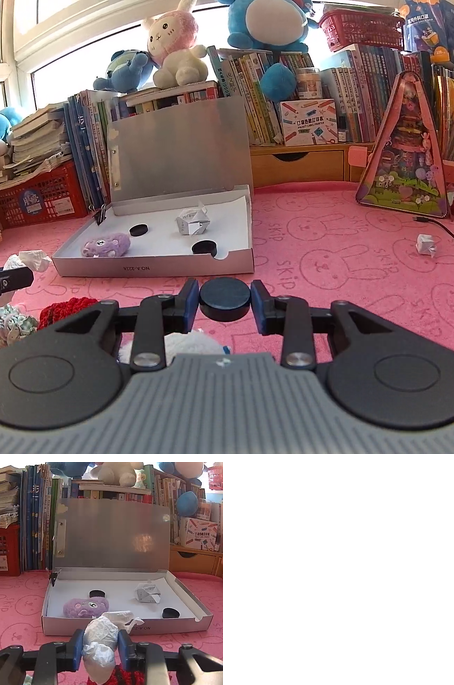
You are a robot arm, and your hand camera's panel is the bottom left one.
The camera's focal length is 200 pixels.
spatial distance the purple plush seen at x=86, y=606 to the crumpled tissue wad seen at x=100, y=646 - 0.187 m
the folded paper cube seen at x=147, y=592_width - 0.051 m
